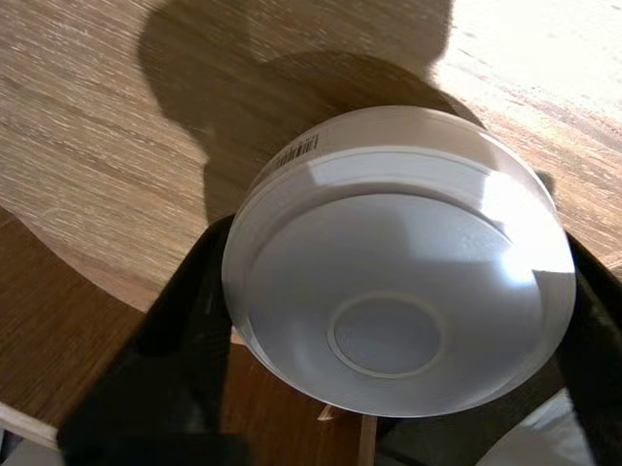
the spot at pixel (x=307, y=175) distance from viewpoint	8 cm.
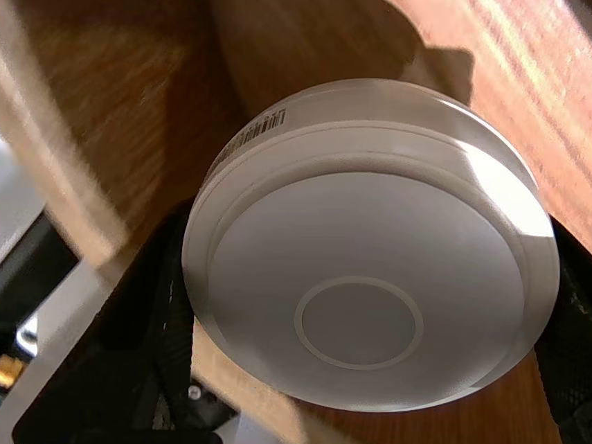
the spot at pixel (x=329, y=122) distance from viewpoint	7 cm.
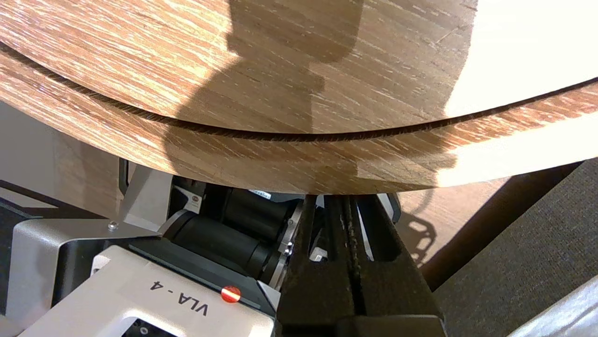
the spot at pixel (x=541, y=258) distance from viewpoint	52 cm.
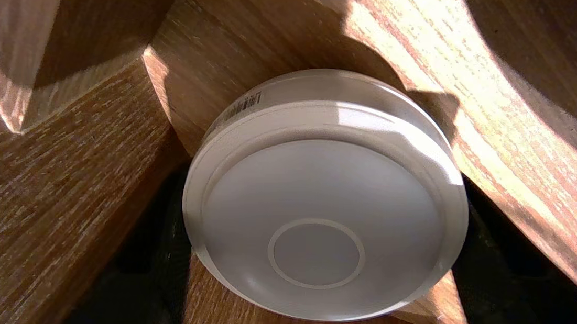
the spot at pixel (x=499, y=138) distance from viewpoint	13 cm.
